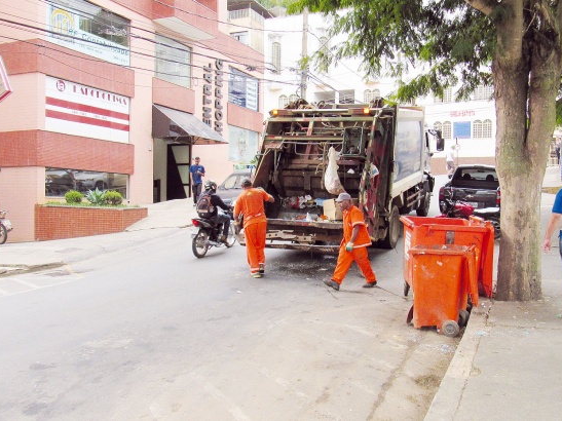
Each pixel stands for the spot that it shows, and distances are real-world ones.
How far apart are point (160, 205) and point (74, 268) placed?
30.3 ft

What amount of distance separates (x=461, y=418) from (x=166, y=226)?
1321 cm

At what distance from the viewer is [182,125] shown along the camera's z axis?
21.5m

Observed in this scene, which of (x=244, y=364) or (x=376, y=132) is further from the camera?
(x=376, y=132)

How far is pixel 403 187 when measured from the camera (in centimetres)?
1162

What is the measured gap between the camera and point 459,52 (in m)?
8.16

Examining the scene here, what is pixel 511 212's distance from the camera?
7.11 metres

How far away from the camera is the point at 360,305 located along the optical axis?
7.54 meters

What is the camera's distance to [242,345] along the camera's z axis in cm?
573

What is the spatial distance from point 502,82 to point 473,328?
10.4ft

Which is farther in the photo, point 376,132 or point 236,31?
point 236,31

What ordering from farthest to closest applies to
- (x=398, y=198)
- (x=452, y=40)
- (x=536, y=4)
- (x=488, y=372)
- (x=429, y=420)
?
(x=398, y=198), (x=452, y=40), (x=536, y=4), (x=488, y=372), (x=429, y=420)

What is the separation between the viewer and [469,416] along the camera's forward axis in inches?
150

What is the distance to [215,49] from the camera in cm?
2505

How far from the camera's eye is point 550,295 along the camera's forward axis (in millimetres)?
7419

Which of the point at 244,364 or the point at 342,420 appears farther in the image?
the point at 244,364

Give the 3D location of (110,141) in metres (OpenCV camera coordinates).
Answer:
(-5.57, -2.27, 19.78)

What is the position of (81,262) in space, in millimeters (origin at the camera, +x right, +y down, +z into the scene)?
(-3908, 1020, 11912)

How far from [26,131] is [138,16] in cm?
612

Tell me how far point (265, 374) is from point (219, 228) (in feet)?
22.4

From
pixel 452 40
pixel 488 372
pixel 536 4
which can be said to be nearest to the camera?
pixel 488 372

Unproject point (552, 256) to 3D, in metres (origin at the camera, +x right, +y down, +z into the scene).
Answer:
(5.13, 0.87, 10.96)

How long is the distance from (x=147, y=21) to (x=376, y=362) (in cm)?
1885
